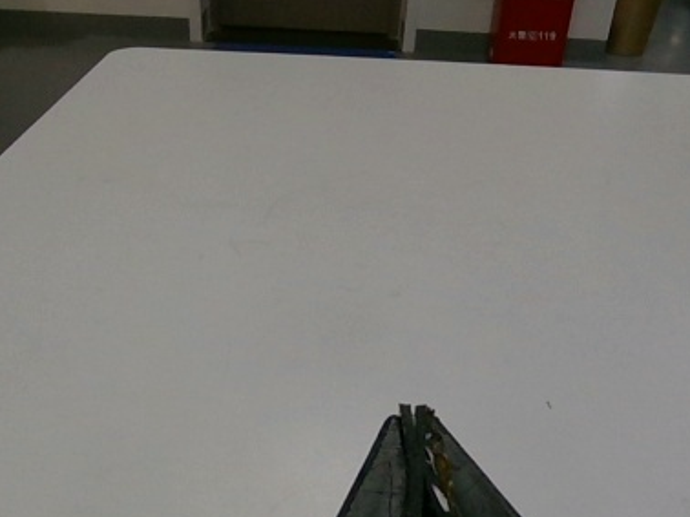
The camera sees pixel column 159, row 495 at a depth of 24.6 cm.
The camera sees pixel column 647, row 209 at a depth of 47.7 cm.
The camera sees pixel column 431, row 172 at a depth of 51.3 cm.
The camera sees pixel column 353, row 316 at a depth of 35.0 cm.
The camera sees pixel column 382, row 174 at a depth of 50.6 cm.
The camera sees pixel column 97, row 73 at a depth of 69.8 cm.
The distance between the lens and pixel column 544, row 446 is 27.6 cm.
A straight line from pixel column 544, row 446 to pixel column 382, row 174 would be 26.8 cm long.
